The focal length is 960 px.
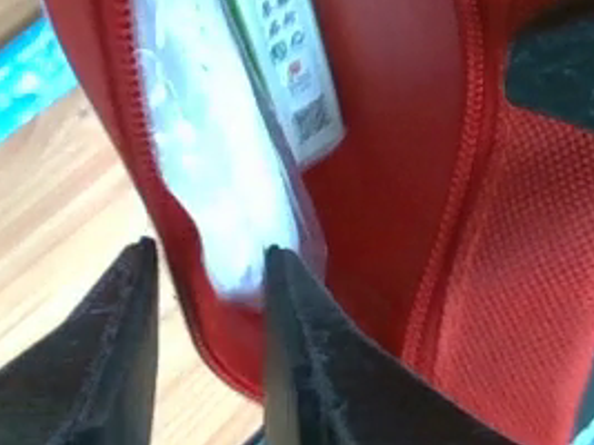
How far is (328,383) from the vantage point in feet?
0.310

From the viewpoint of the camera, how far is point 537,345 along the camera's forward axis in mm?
155

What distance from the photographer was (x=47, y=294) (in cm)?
29.3

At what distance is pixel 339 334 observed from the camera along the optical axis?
109 mm

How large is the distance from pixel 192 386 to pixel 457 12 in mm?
239

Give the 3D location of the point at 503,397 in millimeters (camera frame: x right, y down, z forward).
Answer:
(34, 29, 166)

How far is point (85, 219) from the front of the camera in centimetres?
29.1

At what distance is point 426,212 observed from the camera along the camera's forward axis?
0.147 m

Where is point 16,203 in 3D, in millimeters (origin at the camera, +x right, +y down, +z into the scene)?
(-82, -6, 277)

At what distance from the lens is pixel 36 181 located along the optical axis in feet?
0.911

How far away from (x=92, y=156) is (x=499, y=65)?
0.592 ft

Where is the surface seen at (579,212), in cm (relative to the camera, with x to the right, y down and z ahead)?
(4.0, -0.2, 14.2)

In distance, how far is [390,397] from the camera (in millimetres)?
92

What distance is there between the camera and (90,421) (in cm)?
8.3
